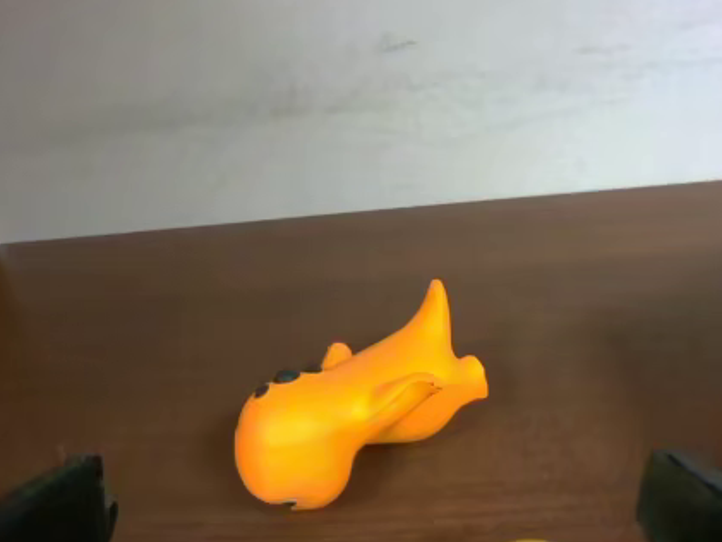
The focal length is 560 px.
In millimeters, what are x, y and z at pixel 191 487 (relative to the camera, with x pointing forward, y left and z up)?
(318, 97, -124)

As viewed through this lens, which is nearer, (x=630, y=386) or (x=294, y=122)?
(x=630, y=386)

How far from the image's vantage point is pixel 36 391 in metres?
0.419

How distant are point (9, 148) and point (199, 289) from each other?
310 millimetres

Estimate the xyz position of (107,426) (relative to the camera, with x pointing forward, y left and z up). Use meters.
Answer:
(0.374, 0.169, -0.104)

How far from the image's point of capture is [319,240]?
57.8cm

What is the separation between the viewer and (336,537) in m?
0.276

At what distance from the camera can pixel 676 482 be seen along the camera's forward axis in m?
0.082

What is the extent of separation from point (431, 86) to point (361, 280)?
21.3 centimetres

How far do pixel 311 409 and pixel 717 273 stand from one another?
13.70 inches

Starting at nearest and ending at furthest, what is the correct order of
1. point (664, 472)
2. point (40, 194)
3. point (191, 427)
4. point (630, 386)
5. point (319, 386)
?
point (664, 472) → point (319, 386) → point (630, 386) → point (191, 427) → point (40, 194)

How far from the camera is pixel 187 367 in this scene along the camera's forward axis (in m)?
0.419

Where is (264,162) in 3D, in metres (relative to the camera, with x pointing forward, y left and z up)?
(0.610, 0.103, 0.118)

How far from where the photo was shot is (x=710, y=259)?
444 mm

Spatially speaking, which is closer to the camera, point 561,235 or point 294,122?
point 561,235

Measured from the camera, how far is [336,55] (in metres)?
0.550

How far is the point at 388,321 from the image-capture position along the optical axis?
1.422ft

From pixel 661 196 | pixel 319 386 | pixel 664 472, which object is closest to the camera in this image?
pixel 664 472

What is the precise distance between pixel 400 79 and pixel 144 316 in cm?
33.0

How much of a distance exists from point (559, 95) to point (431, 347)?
36.3cm

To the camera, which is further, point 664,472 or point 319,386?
point 319,386

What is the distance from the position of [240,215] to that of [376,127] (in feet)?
0.609

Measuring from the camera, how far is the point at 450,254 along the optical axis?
514 mm
